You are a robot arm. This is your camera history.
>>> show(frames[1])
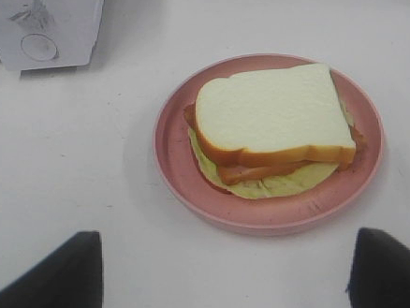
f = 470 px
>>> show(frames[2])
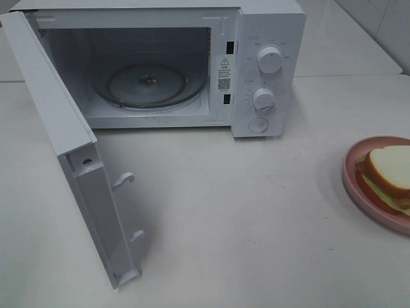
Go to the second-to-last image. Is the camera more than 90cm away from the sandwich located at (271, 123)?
no
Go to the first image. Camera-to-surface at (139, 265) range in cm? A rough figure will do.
39cm, roughly.
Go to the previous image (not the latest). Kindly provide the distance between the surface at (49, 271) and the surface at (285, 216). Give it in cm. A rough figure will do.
Estimated: 31cm.
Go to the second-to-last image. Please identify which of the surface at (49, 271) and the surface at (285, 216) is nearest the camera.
The surface at (49, 271) is closest.
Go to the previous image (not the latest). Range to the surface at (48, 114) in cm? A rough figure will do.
Estimated at 51cm.
